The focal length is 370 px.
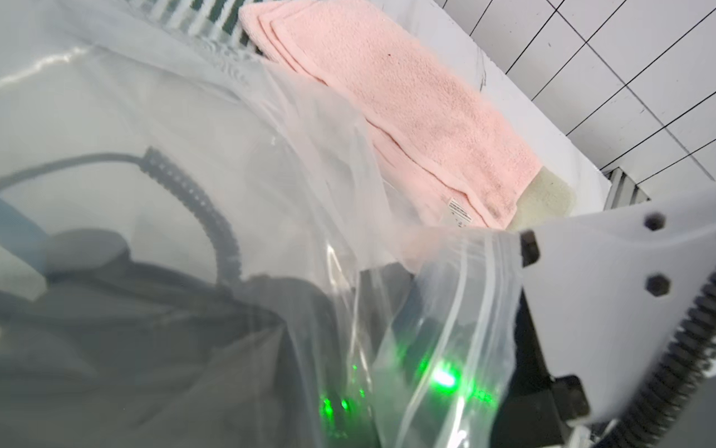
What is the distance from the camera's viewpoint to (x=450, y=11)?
1.985 feet

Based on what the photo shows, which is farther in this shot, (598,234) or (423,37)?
(423,37)

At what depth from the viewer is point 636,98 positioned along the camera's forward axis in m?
0.516

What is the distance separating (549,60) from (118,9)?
0.536 m

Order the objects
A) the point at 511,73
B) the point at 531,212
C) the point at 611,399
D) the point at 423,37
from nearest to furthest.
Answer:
the point at 611,399, the point at 531,212, the point at 423,37, the point at 511,73

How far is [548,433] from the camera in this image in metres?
0.105

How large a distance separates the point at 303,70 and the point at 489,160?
0.720 feet

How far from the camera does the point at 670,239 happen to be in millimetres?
100

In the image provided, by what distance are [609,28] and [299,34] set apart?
41.4 cm

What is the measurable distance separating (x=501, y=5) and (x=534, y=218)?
31.8 cm

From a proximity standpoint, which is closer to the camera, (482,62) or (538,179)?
(538,179)

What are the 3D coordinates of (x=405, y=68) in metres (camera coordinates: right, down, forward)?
(0.056, -0.159, 0.427)

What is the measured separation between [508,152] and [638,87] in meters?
0.248

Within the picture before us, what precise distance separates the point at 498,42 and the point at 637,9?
0.184m

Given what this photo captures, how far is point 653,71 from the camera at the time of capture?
19.09 inches

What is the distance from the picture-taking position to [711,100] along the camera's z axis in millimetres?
460

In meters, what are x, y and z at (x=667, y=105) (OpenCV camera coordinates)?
(0.436, -0.156, 0.495)

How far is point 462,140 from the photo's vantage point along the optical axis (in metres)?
0.423

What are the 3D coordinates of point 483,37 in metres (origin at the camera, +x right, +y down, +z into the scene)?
(0.202, -0.273, 0.597)

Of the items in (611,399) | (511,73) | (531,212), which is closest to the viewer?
(611,399)

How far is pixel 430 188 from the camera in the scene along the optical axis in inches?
15.11

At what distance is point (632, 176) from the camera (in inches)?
22.65

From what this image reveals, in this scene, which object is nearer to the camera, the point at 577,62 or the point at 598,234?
the point at 598,234
